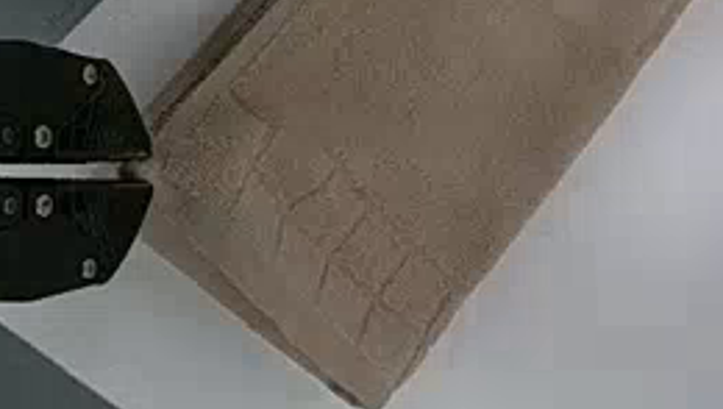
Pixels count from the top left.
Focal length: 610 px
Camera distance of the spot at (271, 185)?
9.9 in
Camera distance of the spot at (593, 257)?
12.9 in
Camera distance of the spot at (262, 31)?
9.7 in
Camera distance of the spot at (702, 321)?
13.9 in
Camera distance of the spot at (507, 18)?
11.1 in
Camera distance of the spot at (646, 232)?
13.2 in
